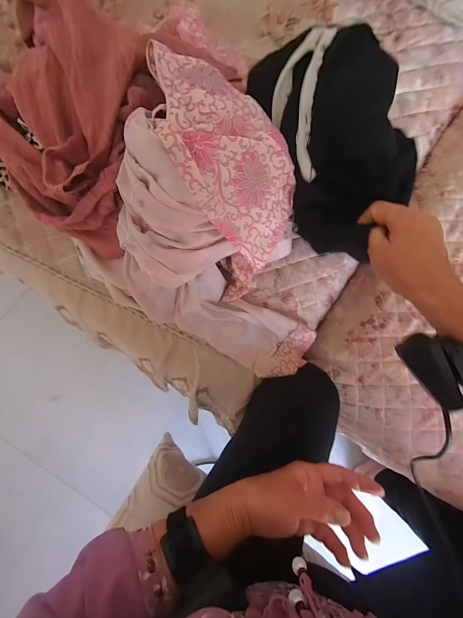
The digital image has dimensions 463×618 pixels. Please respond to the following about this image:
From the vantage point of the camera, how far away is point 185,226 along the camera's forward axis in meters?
0.260

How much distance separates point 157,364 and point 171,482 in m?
0.232

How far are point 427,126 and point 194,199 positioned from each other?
467 millimetres

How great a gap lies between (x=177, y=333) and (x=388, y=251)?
0.889 ft

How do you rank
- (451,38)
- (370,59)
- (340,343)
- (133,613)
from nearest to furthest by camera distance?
(133,613) < (370,59) < (340,343) < (451,38)

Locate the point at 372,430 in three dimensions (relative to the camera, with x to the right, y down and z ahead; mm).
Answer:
(219, 188, 404)

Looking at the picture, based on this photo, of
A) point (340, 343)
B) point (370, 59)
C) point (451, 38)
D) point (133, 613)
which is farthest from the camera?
point (451, 38)

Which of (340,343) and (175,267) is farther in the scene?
(340,343)

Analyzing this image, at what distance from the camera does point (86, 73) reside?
0.746 ft

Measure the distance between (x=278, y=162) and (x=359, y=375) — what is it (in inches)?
12.26

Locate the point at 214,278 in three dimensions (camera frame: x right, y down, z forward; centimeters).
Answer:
(-2.1, -3.9, 33.5)

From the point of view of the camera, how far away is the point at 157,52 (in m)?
0.235

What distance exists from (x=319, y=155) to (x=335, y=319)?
0.762 feet

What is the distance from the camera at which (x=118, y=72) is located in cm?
23.9

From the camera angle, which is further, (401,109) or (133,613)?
(401,109)

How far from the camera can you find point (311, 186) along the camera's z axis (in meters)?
0.304

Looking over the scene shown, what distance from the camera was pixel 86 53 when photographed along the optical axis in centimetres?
22.7

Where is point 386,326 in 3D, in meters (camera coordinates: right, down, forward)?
(0.233, 0.026, 0.393)

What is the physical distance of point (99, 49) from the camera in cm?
23.2

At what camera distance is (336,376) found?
0.398 meters

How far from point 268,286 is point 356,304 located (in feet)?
0.469

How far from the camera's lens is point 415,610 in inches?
22.47

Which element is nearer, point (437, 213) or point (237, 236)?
point (237, 236)
